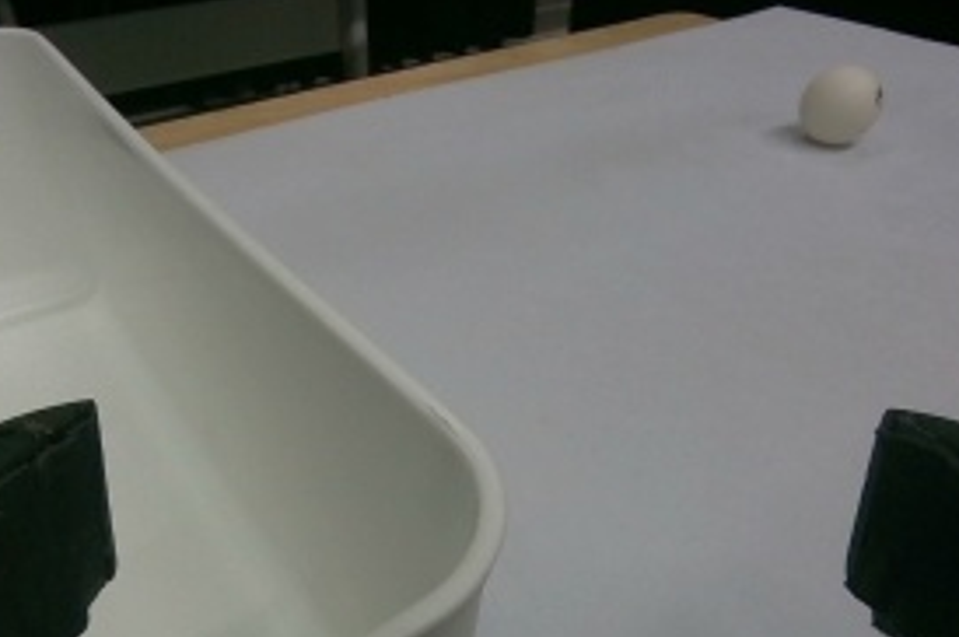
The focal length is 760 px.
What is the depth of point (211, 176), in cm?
39.4
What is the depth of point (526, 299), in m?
0.30
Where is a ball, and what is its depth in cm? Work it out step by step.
Location: (838, 103)
Edges: (841, 64), (841, 148)
Size in pixels = 148 − 64 = 84 px
Real size ≈ 4.3 cm
Distance = focal length × real size / size in pixels = 760 × 4.3 / 84 = 38.9 cm
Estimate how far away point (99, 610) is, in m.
0.20
